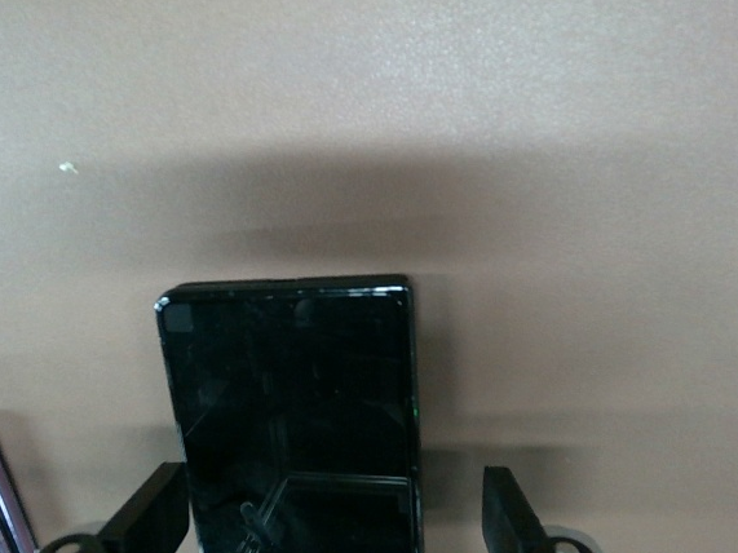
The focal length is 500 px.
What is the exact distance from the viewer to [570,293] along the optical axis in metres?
0.131

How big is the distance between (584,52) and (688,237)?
0.171ft

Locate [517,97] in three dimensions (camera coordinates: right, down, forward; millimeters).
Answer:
(35, -42, 119)

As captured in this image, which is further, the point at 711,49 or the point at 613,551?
the point at 613,551

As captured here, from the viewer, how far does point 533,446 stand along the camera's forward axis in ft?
0.475

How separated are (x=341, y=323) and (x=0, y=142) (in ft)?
0.339

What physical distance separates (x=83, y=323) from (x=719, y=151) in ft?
0.574

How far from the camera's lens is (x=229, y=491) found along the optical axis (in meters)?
0.145

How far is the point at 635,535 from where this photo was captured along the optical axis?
0.150m

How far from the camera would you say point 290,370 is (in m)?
0.133

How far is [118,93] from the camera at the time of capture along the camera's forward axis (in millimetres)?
127

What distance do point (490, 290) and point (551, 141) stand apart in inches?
1.57

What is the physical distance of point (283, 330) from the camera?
5.12 inches

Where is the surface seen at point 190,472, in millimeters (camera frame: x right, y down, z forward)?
(-52, 57, 145)

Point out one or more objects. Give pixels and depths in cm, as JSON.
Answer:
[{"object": "long slim black slab phone", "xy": [295, 411], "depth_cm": 13.6}]

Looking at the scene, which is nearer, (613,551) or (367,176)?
(367,176)

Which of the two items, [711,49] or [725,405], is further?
[725,405]

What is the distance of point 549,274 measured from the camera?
130mm
